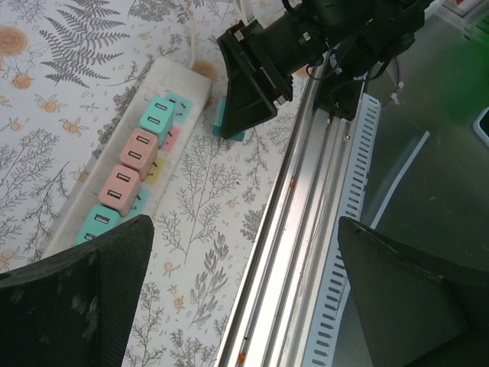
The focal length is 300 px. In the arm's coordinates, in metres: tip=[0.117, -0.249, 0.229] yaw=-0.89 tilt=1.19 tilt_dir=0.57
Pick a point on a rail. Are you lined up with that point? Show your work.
Rail: pixel (306, 213)
Spot straight below the gripper: (193, 253)
Gap right in the image ~ 0.152 m
Gap up in the image ~ 0.058 m
Image right, in the arm's axes = (cos(yaw), sin(yaw)) = (cos(-0.89), sin(-0.89)) = (0.629, -0.777)
Image up, in the arm's axes = (-sin(yaw), cos(yaw)) = (0.777, 0.629)
Move = gap right * image right + gap up * image up = 0.152 * (0.629, -0.777) + 0.058 * (0.777, 0.629) = (0.141, -0.082) m
Goal = tip + move = (0.117, -0.249) + (0.141, -0.082) = (0.258, -0.331) m
Distance to move = sqrt(0.141**2 + (-0.082)**2) = 0.163 m
Lined up (within 0.02 m)? 0.163 >= 0.02, so no
